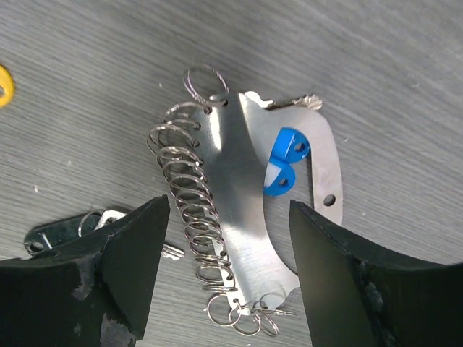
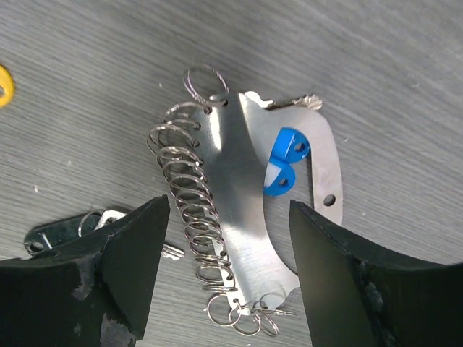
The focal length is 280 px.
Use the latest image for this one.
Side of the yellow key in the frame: left.
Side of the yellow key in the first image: left.
